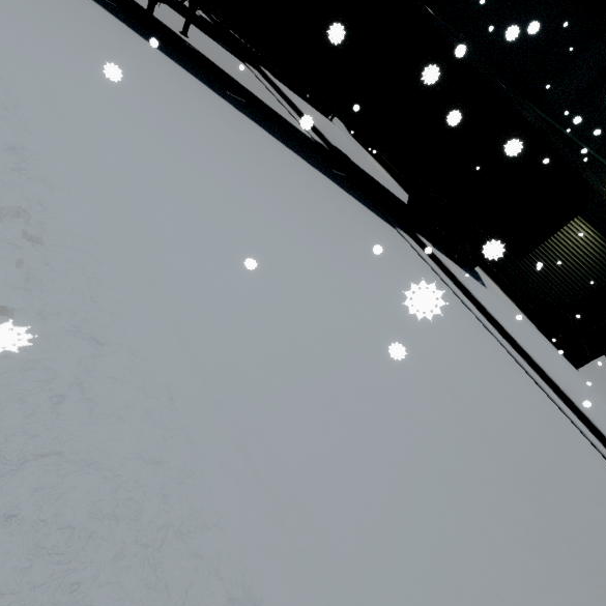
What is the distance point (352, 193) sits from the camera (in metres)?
9.94

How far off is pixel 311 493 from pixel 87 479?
1683 mm

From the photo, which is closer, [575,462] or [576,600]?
[576,600]

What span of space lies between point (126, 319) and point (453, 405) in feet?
15.3

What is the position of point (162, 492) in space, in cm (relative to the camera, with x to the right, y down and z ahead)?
(-90, 122, 213)

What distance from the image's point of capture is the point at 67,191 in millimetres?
3516

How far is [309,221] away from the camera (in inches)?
261

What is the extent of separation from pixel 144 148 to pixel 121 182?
1141 millimetres

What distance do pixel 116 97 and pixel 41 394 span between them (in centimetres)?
531

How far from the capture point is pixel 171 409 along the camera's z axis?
8.49 ft

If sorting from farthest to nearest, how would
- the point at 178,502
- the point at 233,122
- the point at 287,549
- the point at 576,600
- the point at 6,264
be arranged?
the point at 233,122 → the point at 576,600 → the point at 6,264 → the point at 287,549 → the point at 178,502

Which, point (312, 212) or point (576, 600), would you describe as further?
point (312, 212)

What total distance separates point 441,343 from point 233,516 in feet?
17.2

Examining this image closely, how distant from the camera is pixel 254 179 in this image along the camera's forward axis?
6453 mm

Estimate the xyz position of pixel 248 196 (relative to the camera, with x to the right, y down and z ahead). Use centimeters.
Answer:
(-94, -184, 581)

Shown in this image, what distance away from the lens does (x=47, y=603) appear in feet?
5.11

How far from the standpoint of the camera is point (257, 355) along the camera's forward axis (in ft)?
11.4

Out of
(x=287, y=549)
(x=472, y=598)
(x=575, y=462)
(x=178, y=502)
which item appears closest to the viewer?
(x=178, y=502)

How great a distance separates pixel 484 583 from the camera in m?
3.15

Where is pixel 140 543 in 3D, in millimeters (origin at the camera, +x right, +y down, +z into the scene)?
(-936, 1387, 1907)

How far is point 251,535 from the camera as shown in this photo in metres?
2.33

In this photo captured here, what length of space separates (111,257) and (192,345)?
1.18m

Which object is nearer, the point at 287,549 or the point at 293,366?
the point at 287,549
